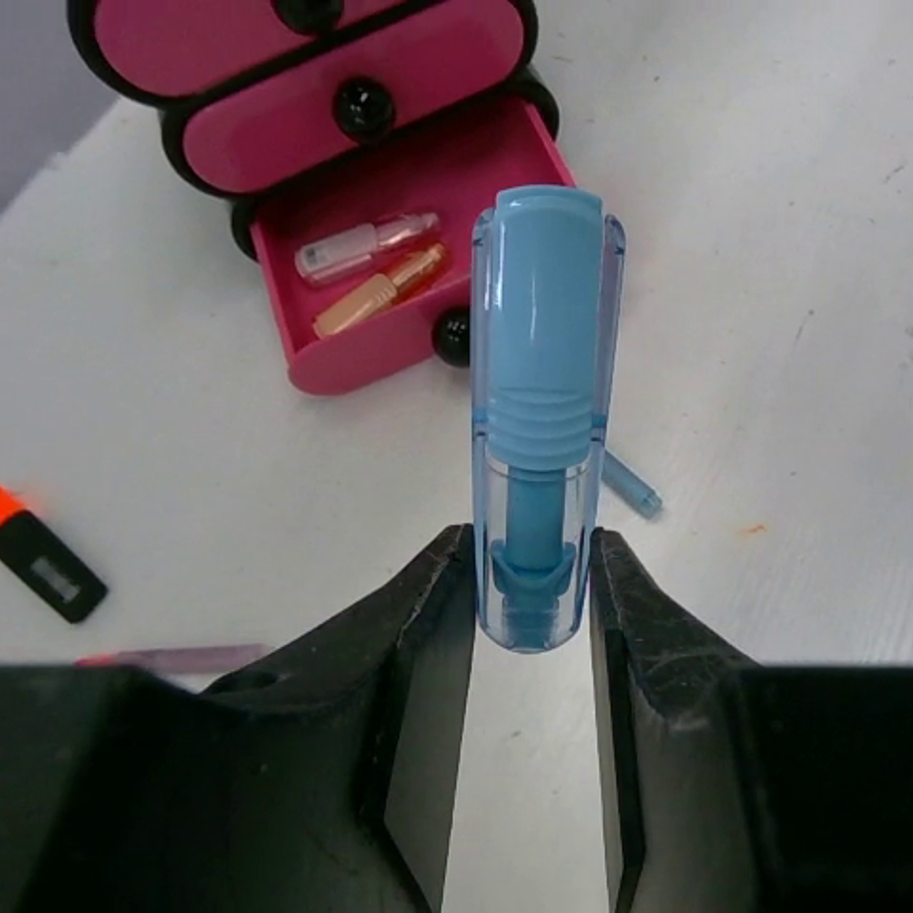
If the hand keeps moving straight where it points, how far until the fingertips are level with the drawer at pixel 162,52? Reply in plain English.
Measured along the approach axis, the fingertips are short of the drawer at pixel 162,52 by 258 mm.
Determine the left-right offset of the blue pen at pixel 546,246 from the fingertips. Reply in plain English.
Seen from the wrist camera, the blue pen at pixel 546,246 is offset from the fingertips by 3 mm right.
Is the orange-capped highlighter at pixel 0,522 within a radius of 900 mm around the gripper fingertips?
Yes
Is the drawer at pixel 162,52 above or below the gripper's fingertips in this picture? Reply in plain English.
In the picture, the drawer at pixel 162,52 is above the gripper's fingertips.
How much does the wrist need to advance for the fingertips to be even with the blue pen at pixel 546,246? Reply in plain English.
Looking down the gripper's axis, the fingertips are behind the blue pen at pixel 546,246 by 27 mm.
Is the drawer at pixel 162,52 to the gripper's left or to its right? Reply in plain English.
Relative to my fingers, the drawer at pixel 162,52 is on my left.
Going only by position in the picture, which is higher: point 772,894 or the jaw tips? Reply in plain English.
The jaw tips are higher in the picture.
